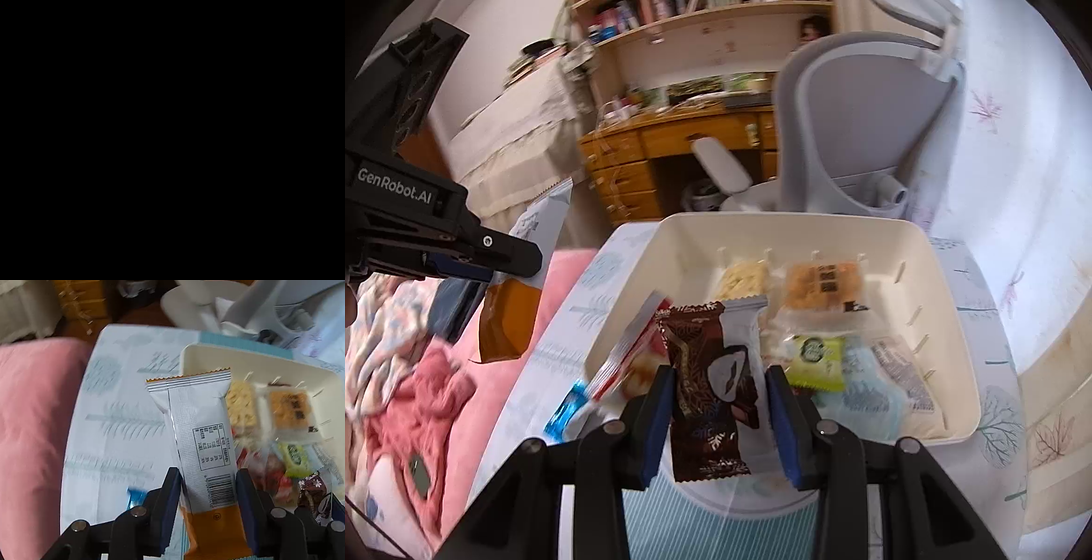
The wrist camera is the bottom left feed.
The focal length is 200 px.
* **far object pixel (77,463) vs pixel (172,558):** Pixel (77,463).
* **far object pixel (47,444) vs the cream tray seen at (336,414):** Pixel (47,444).
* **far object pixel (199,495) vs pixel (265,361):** Pixel (265,361).
